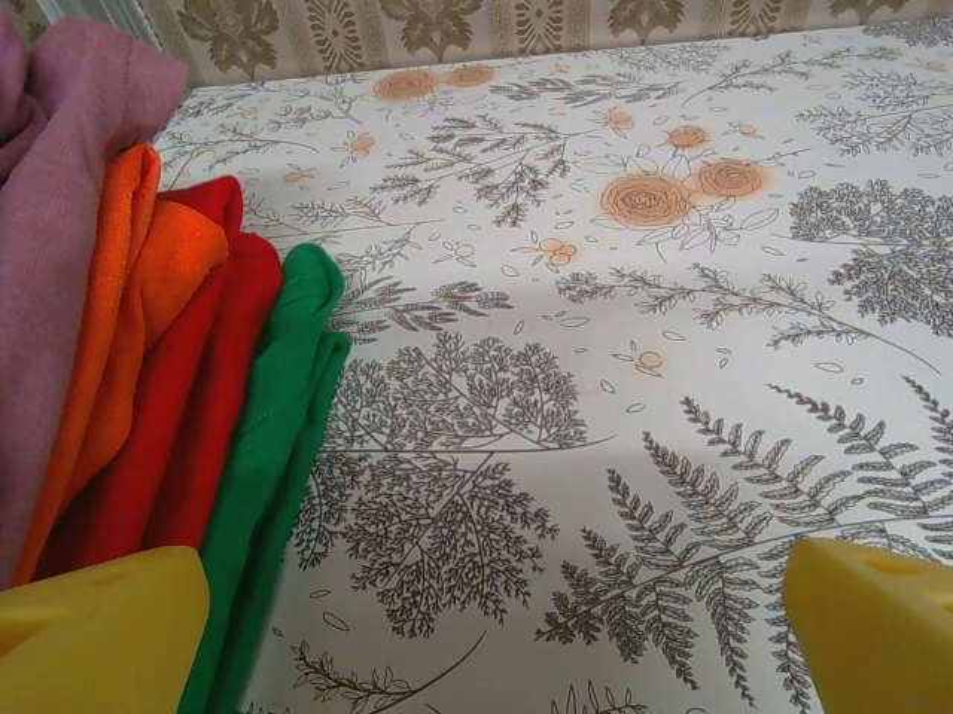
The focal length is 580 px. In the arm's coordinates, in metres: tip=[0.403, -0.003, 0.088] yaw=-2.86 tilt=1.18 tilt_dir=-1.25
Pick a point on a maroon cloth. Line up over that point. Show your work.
Maroon cloth: at (94, 92)
Where the gripper would land: (518, 678)
Offset right in the picture ~ -0.090 m
Offset up in the picture ~ 0.101 m
Picture right, in the arm's axes = (cos(yaw), sin(yaw)) = (cos(-2.86), sin(-2.86)) = (-0.961, -0.278)
Picture up, in the arm's axes = (-sin(yaw), cos(yaw)) = (0.278, -0.961)
Move = offset right * picture right + offset up * picture up = -0.090 * (-0.961, -0.278) + 0.101 * (0.278, -0.961) = (0.115, -0.072) m
Target = tip + move = (0.403, -0.003) + (0.115, -0.072) = (0.518, -0.075) m
Distance to move = sqrt(0.115**2 + (-0.072)**2) = 0.136 m
Lined up before the move (within 0.02 m)? 0.136 >= 0.02, so no
